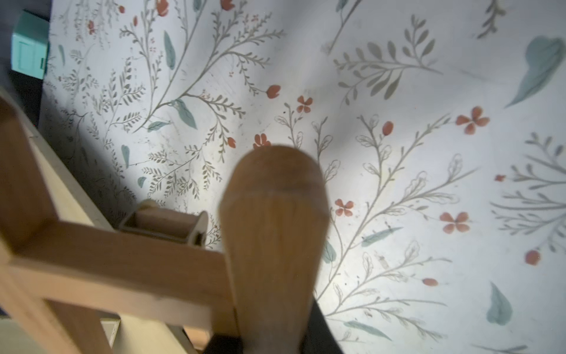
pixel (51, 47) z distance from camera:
28.1 cm
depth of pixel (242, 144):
17.3 cm
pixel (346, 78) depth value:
12.6 cm
